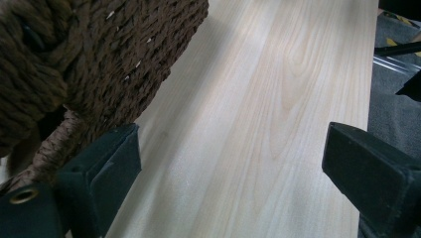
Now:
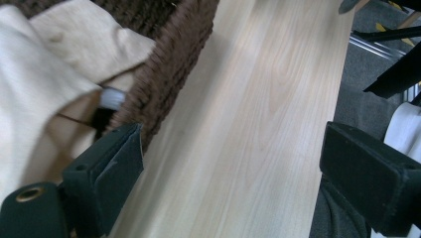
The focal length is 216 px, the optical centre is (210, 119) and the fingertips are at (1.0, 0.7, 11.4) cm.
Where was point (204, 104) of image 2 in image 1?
[195, 98]
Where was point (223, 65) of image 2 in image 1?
[222, 53]
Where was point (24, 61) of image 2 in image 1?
out of view
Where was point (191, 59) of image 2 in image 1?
[178, 43]
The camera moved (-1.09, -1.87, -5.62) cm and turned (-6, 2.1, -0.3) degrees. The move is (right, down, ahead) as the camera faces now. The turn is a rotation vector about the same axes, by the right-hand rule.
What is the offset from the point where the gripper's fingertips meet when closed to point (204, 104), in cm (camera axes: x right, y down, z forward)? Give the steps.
Match in image 1: (195, 98)
Lens distortion: small
With the camera's turn undone = (195, 98) rotated by (6, -2.1, 0.3) degrees = (187, 75)
Shift in y = 75 - 104 = -29 px
Pixels from centre = 75 - 119 = -44 px
Depth = (focal length * move down - pixels from centre * move ahead) / shift = (216 * (-1.87) - (-44) * (-5.62)) / (-29) = (-403.92 - 247.28) / (-29) = -651.2 / (-29) = 22.5 cm
Right of the camera = (x - centre x) * depth / focal length = (204 - 210) * 22.5 / 216 = -0.6 cm
Down from the camera = (y - centre y) * depth / focal length = (104 - 119) * 22.5 / 216 = -1.6 cm
Offset = (right, down, depth) - fingertips = (-0.6, -1.6, 22.5) - (1.0, 0.7, 11.4) = (-1.6, -2.3, 11.1) cm
Between the fingers? no
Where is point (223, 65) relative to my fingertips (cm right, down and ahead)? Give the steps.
Match in image 1: (222, 53)
Lens distortion: small
With the camera's turn undone = (222, 53) rotated by (6, -2.1, 0.3) degrees = (215, 28)
Shift in y = 28 - 65 = -37 px
Pixels from centre = 28 - 119 = -91 px
Depth = (focal length * move down - pixels from centre * move ahead) / shift = (216 * (-1.87) - (-91) * (-5.62)) / (-37) = (-403.92 - 511.42) / (-37) = -915.34 / (-37) = 24.7 cm
Right of the camera = (x - centre x) * depth / focal length = (223 - 210) * 24.7 / 216 = 1.5 cm
Down from the camera = (y - centre y) * depth / focal length = (65 - 119) * 24.7 / 216 = -6.2 cm
Offset = (right, down, depth) - fingertips = (1.5, -6.2, 24.7) - (1.0, 0.7, 11.4) = (0.5, -6.9, 13.3) cm
Between the fingers? no
